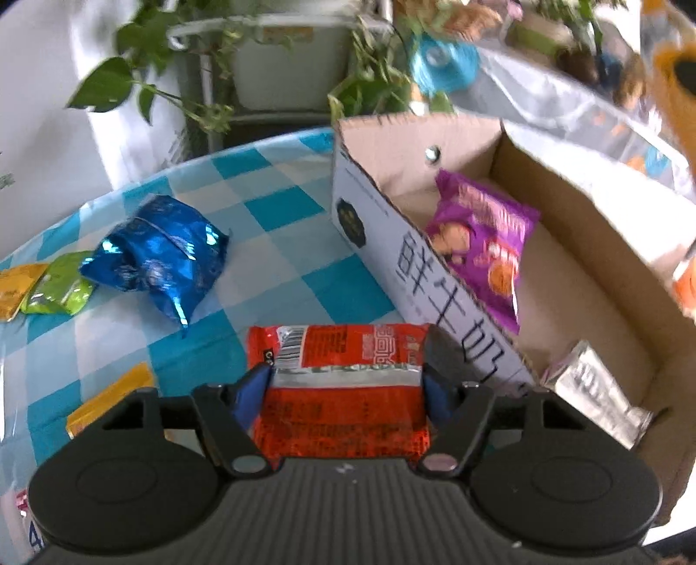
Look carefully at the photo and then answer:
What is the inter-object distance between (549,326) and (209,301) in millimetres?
240

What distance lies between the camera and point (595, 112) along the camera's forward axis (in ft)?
1.170

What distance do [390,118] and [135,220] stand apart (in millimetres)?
186

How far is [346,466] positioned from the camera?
6.1 cm

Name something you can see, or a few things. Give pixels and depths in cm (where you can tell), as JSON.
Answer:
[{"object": "cardboard box", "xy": [587, 244], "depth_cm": 23.0}, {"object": "blue checked tablecloth", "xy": [279, 209], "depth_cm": 27.0}, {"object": "blue foil bag", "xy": [161, 257], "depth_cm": 16.7}, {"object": "silver packet", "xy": [596, 396], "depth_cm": 13.8}, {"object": "purple packet", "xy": [483, 248], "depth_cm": 19.3}, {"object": "yellow packet", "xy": [109, 400]}]

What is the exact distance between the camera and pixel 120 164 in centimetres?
28.2

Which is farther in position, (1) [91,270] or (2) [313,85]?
(2) [313,85]

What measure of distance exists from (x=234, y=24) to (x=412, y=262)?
0.847ft

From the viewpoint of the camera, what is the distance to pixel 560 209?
24.7cm

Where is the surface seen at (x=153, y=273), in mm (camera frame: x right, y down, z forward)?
(-108, -11, 161)

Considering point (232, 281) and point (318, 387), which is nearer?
point (318, 387)

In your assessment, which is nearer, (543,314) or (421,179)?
(543,314)

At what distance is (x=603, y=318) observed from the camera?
210 mm

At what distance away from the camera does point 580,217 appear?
23.0cm

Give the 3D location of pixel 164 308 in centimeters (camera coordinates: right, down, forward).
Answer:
(-10.5, 0.9, 16.8)

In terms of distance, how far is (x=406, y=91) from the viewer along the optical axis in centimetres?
32.8

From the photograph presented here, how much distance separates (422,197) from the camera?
0.270 metres

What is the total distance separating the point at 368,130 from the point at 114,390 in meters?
0.228
